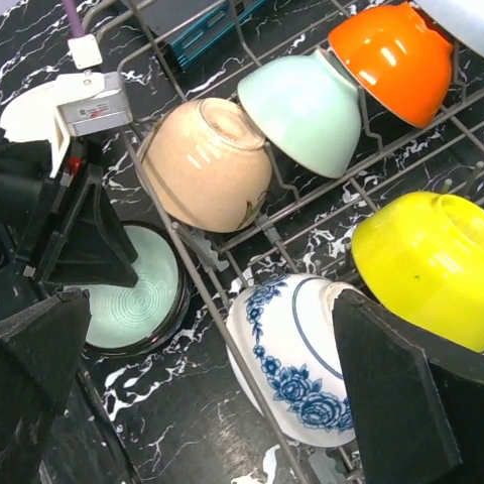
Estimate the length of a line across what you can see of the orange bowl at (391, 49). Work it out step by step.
Real size ≈ 7.2 cm
Opposite edges: (367, 91), (429, 25)
Apparent size = √((429 - 367)² + (91 - 25)²) = 91 px
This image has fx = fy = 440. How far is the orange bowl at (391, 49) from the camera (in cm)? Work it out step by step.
Distance from the camera = focal length × real size / apparent size = 440 × 7.2 / 91 = 34.8 cm
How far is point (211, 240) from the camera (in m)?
0.380
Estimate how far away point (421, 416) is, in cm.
8.3
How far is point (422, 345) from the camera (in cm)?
9.3
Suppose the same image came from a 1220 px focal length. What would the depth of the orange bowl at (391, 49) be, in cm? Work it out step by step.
Distance from the camera = focal length × real size / apparent size = 1220 × 7.2 / 91 = 96.5 cm
